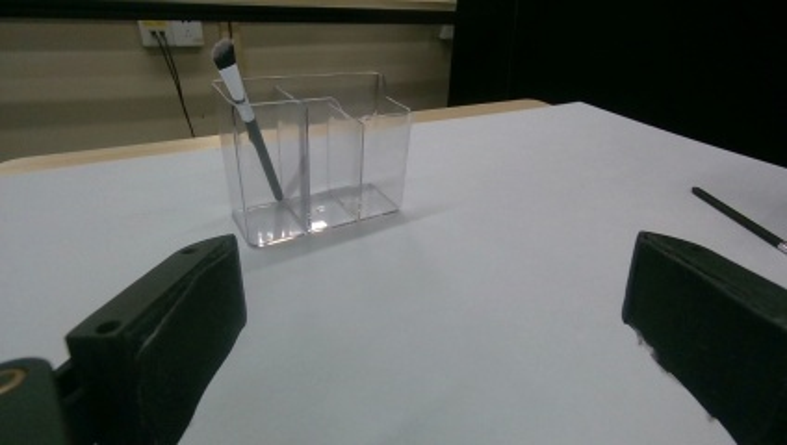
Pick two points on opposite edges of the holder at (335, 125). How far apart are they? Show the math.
Physical size ≈ 11.6 cm
Opposite edges: (308, 75), (327, 229)
Apparent size = sqrt((327 - 308)^2 + (229 - 75)^2) = 155 px
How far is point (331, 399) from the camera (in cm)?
18.9
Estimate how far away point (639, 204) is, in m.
0.387
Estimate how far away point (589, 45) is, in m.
1.224
